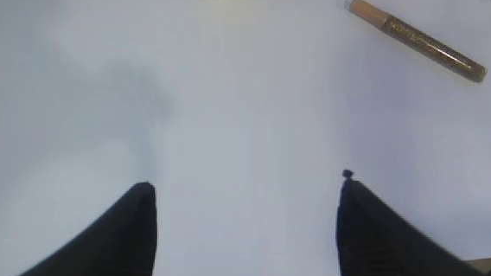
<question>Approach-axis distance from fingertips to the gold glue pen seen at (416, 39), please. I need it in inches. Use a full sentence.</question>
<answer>In the gripper's forward direction, the gap from the tips to the gold glue pen seen at (416, 39) measures 10.2 inches.</answer>
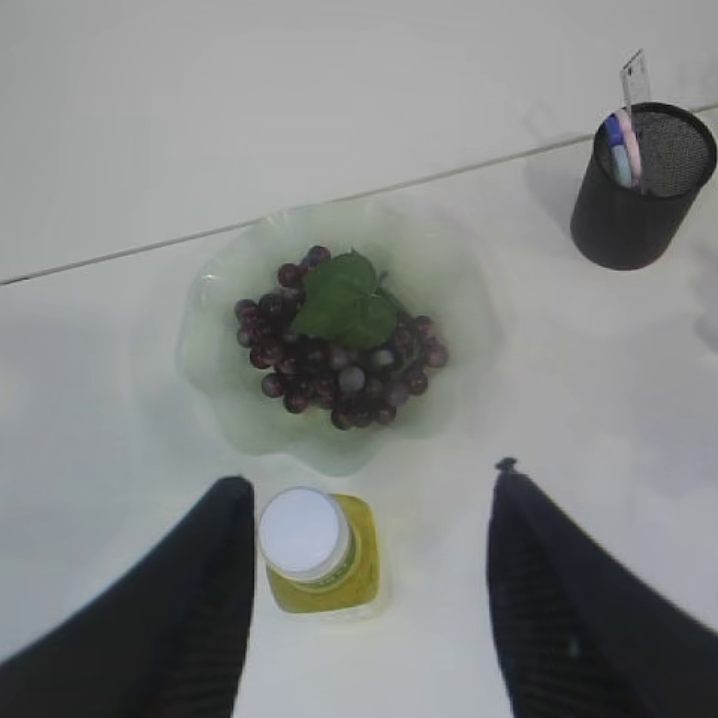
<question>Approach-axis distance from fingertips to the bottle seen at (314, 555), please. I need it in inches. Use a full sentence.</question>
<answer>In the gripper's forward direction, the gap from the tips to the bottle seen at (314, 555) measures 6.7 inches.</answer>
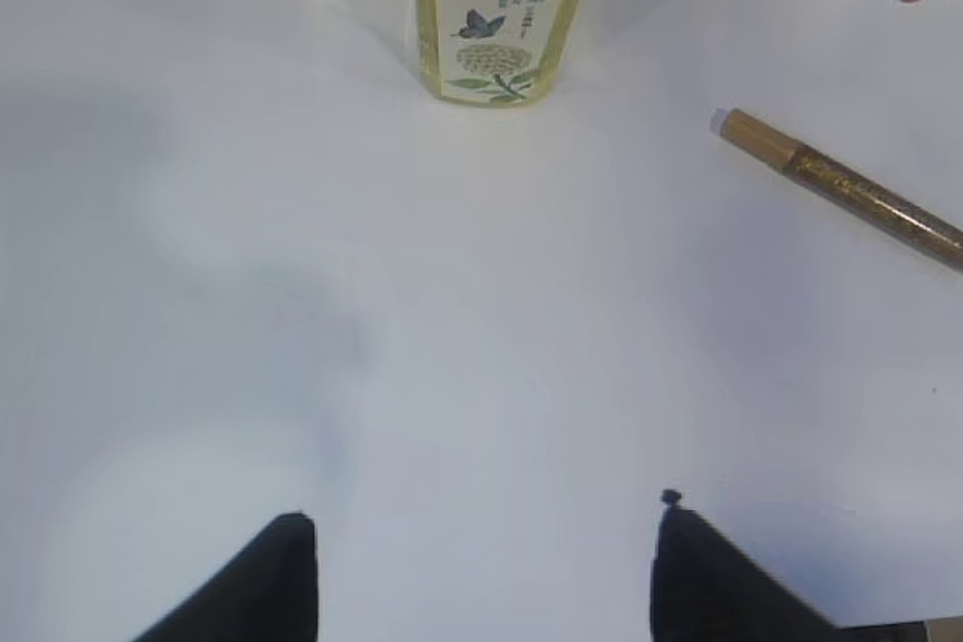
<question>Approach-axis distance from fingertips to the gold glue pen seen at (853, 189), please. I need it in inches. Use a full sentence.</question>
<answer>In the gripper's forward direction, the gap from the tips to the gold glue pen seen at (853, 189) measures 10.0 inches.</answer>
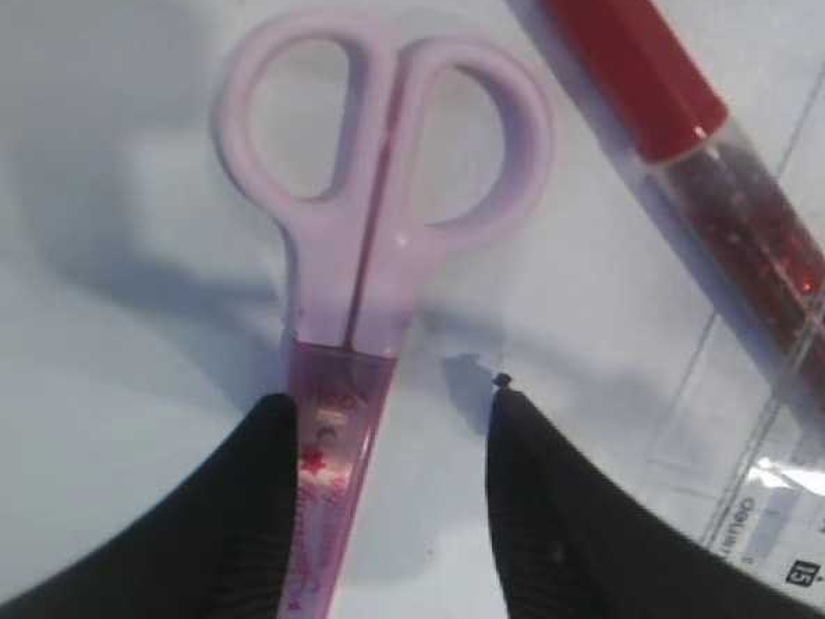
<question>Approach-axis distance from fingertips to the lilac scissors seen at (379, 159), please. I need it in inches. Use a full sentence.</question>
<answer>In the gripper's forward direction, the gap from the tips to the lilac scissors seen at (379, 159) measures 0.5 inches.</answer>
